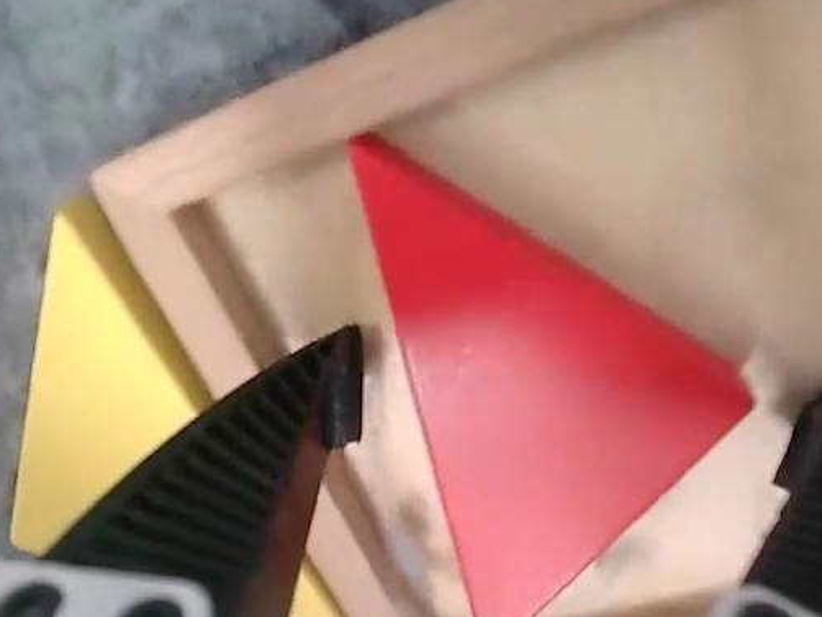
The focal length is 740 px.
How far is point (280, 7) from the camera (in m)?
0.101
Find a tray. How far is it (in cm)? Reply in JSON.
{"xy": [528, 22], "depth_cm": 9.3}
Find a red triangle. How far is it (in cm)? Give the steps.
Position in the image: (528, 364)
Edge pixels: (413, 387), (663, 321)
Span in pixels = √((663 - 413)² + (387 - 321)²) = 259 px
Actual span ≈ 3.9 cm
Distance from the camera = focal length × actual span / span in pixels = 740 × 3.9 / 259 = 11.1 cm
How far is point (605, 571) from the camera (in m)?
0.134
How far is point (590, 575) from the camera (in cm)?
13.5
